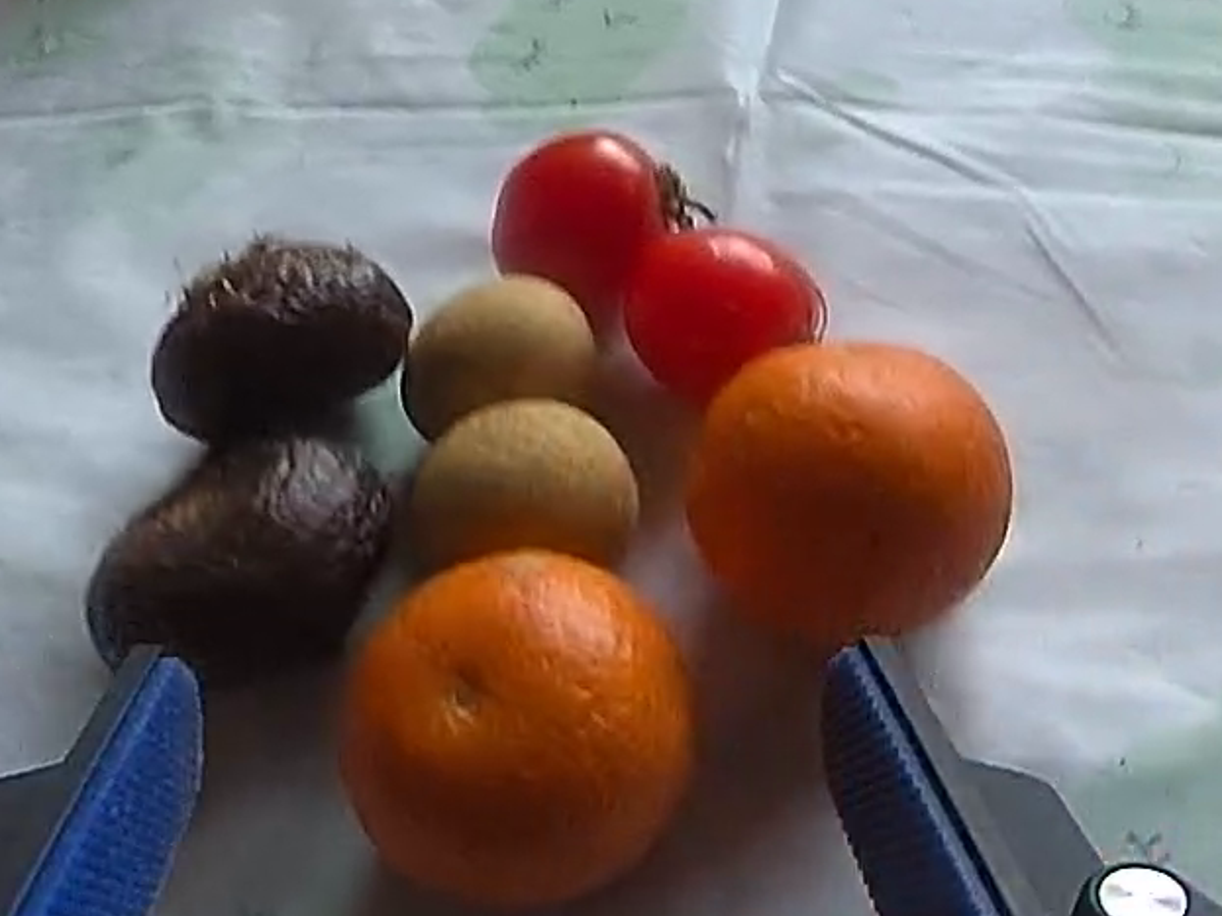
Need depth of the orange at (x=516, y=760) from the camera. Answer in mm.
Looks like 114 mm.
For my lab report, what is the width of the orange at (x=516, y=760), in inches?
Maybe 1.4 in.
